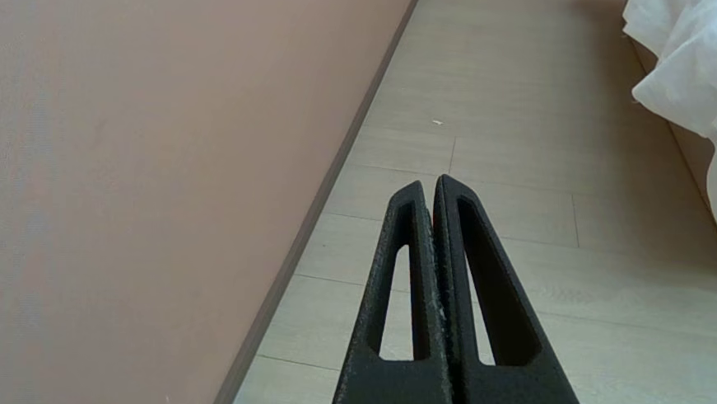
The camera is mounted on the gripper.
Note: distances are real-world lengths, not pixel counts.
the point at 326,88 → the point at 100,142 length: 0.725 m
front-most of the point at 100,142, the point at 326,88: The point at 100,142
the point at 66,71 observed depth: 0.431 m
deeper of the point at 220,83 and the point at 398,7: The point at 398,7
